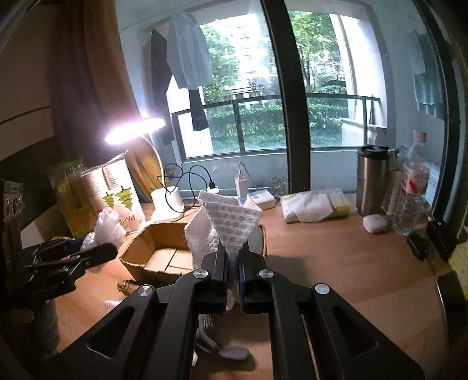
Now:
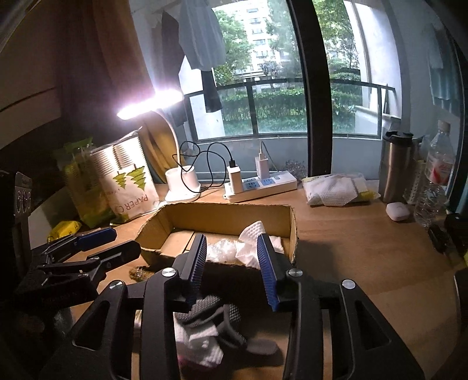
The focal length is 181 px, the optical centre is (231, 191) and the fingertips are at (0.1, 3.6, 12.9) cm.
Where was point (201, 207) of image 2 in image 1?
[182, 226]
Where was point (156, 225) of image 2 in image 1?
[142, 243]
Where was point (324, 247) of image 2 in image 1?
[298, 261]
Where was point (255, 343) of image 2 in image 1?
[228, 349]
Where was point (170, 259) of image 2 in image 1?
[153, 273]
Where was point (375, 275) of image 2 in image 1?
[349, 285]
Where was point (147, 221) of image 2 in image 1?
[133, 239]
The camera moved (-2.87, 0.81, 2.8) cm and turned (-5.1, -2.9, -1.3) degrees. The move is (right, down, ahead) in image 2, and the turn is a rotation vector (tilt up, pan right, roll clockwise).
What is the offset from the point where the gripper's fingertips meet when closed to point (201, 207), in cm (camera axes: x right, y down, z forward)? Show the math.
In image 1: (182, 226)
Lens distortion: too large to triangulate
Depth ≈ 34.7 cm
Right of the camera ≈ -5.9 cm
Down from the camera ≈ 3.1 cm
Offset = (right, down, depth) - fingertips = (-5.9, 3.1, 34.7) - (0.1, 3.6, 12.9) = (-6.0, -0.5, 21.8) cm
Between the fingers? no
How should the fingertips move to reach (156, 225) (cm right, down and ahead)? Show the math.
In image 1: (142, 243)
Lens distortion: too large to triangulate
Depth ≈ 33.9 cm
Right of the camera ≈ -15.1 cm
Down from the camera ≈ 7.0 cm
Offset = (right, down, depth) - fingertips = (-15.1, 7.0, 33.9) - (0.1, 3.6, 12.9) = (-15.2, 3.4, 21.0) cm
Between the fingers? no
